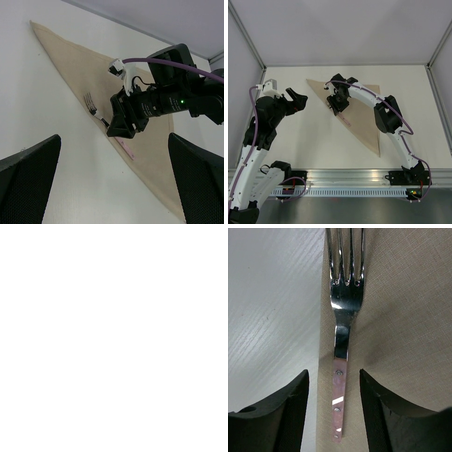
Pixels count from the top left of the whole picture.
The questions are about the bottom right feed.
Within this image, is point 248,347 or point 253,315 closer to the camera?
point 253,315

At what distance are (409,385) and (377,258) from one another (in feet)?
0.35

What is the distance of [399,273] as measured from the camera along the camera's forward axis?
0.378 feet

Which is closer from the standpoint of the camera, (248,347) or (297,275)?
(297,275)

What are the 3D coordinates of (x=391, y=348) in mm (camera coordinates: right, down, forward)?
(41, 6, 143)

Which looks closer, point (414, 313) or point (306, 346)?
point (414, 313)

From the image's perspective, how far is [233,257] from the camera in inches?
5.50

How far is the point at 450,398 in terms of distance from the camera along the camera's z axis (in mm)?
153

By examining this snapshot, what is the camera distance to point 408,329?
0.13 meters

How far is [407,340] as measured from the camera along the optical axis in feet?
0.45

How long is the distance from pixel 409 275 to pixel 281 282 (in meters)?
0.09

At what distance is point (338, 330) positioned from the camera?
0.14 metres

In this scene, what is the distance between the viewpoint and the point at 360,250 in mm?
114

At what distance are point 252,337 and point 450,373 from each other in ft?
0.58

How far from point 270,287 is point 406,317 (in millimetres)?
107

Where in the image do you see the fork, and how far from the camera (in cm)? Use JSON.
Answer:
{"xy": [343, 307], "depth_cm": 13.3}

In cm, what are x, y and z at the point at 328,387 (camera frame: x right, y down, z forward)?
(-1.2, 4.7, 18.3)

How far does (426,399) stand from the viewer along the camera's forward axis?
160 mm
